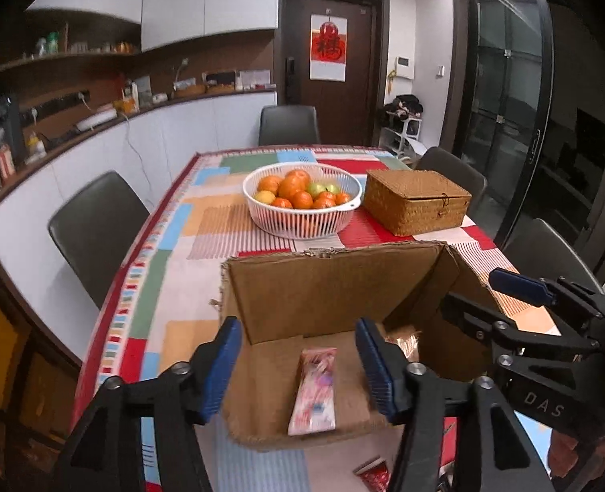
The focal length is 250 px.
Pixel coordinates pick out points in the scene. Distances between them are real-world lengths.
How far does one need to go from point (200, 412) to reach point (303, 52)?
2.417 metres

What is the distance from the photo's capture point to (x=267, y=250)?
0.453 meters

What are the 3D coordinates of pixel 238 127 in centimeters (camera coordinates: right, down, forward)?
(-46.8, -88.6, 164.0)

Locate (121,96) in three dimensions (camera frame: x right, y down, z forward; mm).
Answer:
(-1479, -1267, 1335)

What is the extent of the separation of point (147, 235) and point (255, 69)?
5.893ft

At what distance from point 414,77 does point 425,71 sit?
193mm

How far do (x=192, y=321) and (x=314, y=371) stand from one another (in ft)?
0.643

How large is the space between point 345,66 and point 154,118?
1.688 metres

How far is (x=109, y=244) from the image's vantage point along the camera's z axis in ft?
1.886

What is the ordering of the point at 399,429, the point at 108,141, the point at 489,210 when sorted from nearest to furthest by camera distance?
the point at 399,429 → the point at 108,141 → the point at 489,210

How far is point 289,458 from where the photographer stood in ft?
0.608

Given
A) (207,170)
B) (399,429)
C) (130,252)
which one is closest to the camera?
(399,429)

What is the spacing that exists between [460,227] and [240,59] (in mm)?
1966

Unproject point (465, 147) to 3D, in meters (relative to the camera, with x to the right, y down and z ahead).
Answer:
(1.246, -0.767, 1.475)

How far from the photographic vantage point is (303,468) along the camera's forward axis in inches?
6.96

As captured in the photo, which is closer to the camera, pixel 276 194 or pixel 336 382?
pixel 336 382

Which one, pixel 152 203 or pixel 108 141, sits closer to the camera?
pixel 108 141

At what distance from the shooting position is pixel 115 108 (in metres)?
1.069

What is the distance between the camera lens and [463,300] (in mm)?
116

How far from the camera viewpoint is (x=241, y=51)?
1478 millimetres

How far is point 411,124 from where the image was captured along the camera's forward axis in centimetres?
179.6

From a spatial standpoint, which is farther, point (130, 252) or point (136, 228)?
point (136, 228)

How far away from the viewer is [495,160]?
1.194 m
